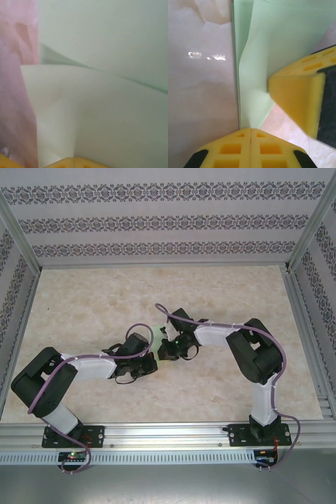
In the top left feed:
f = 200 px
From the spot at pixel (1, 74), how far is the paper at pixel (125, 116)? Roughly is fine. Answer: 7 cm
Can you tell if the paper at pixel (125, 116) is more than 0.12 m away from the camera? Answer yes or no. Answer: No
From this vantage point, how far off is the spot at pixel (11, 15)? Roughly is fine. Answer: 9 cm
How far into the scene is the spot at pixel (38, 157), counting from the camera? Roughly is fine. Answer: 11 cm
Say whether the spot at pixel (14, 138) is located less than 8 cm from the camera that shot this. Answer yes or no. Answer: No
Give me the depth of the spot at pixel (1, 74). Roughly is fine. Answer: 11 cm
